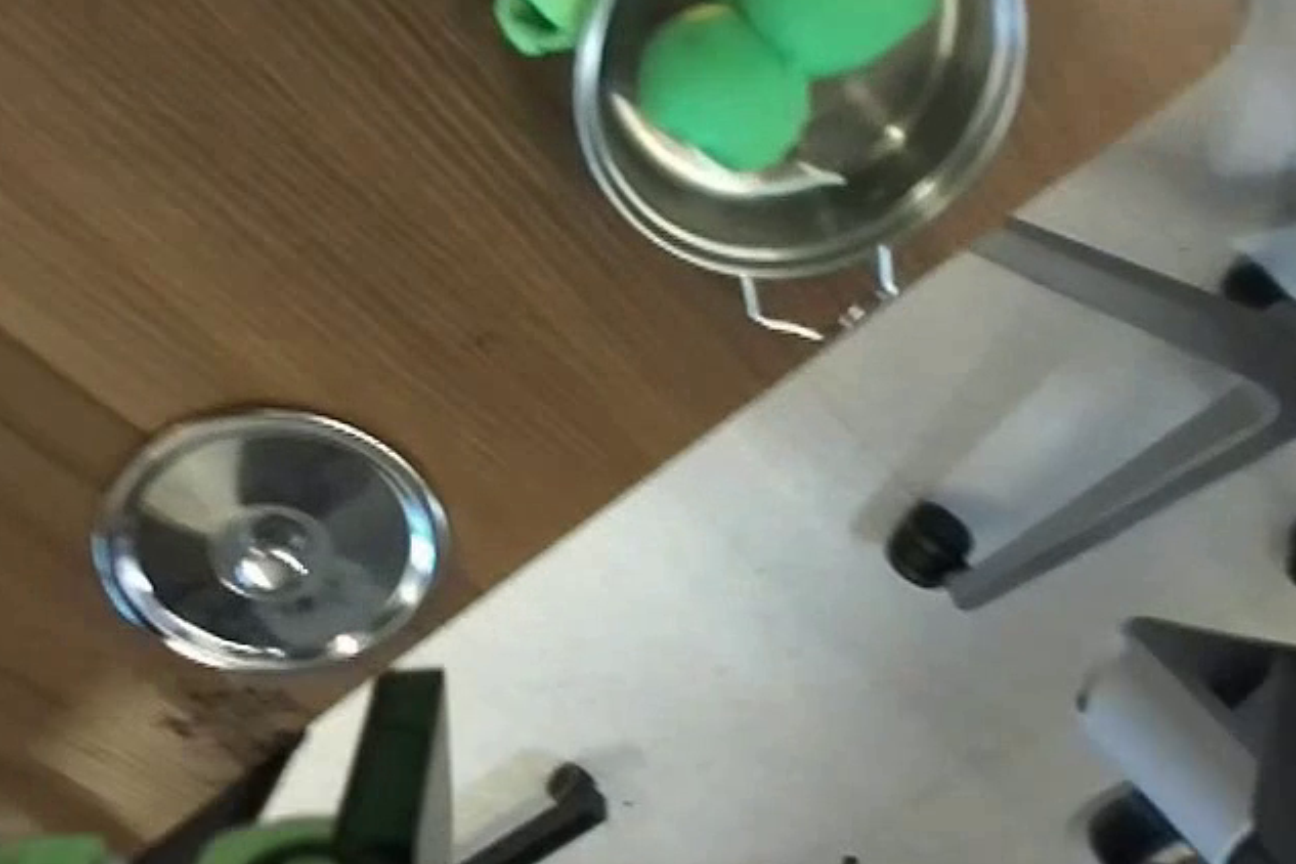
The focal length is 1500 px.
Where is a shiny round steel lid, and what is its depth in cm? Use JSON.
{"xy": [267, 545], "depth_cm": 42.7}
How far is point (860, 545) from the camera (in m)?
1.331
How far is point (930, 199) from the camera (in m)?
0.348
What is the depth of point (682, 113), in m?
0.327
